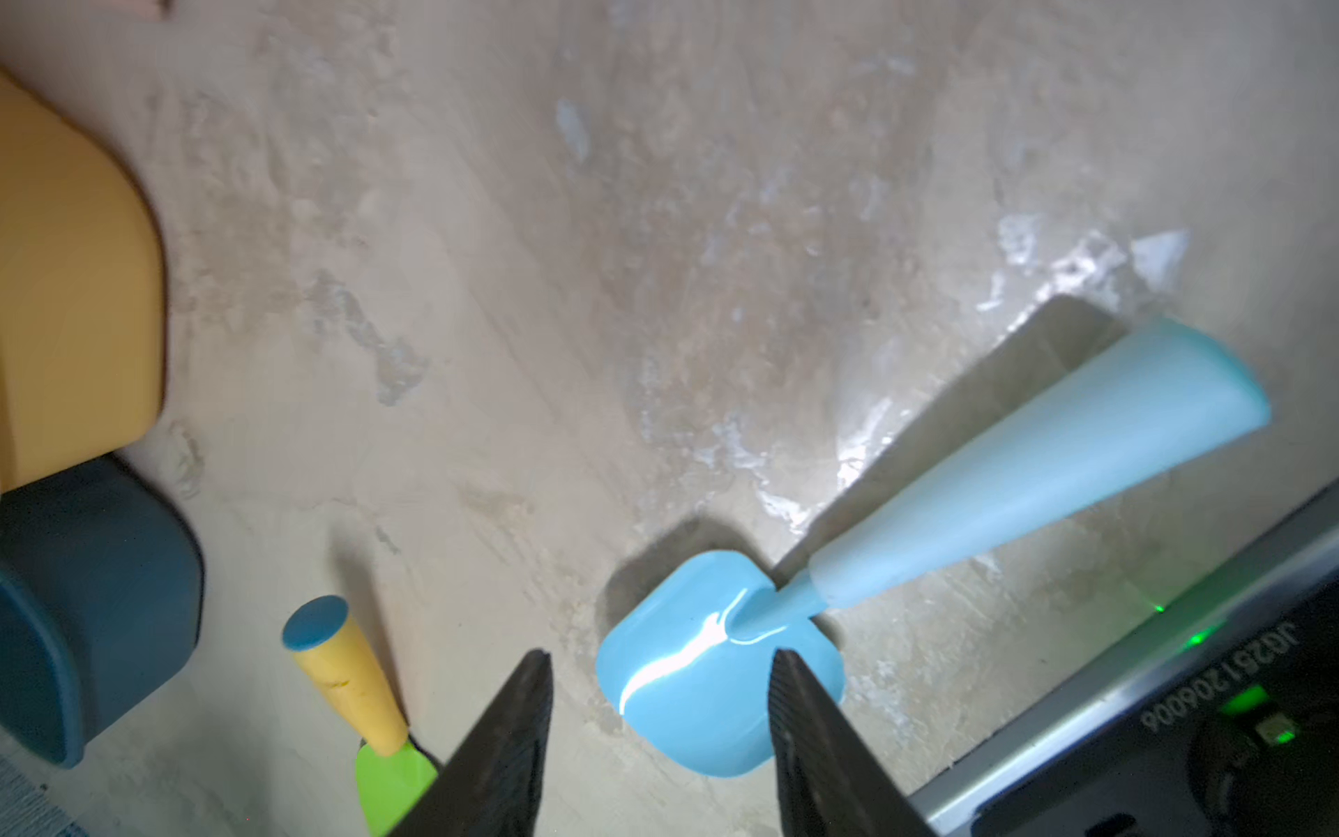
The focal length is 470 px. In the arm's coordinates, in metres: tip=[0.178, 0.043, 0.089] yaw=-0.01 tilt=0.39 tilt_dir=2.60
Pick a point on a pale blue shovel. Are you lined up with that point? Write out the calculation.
Pale blue shovel: pixel (1164, 396)
Going straight down, the gripper lands at: (735, 515)
Error right in the picture ≈ 0.087 m
Error up in the picture ≈ 0.054 m
Picture right, in the arm's axes = (cos(yaw), sin(yaw)) = (cos(-0.01), sin(-0.01)) = (1.000, -0.010)
Picture up, in the arm's axes = (-sin(yaw), cos(yaw)) = (0.010, 1.000)
Move = error right × picture right + error up × picture up = 0.087 × (1.000, -0.010) + 0.054 × (0.010, 1.000) = (0.088, 0.053) m
Target = tip + move = (0.178, 0.043) + (0.088, 0.053) = (0.266, 0.096) m
Distance to move = √(0.088² + 0.053²) = 0.103 m
Lined up (within 0.02 m)? 0.103 ≥ 0.02, so no
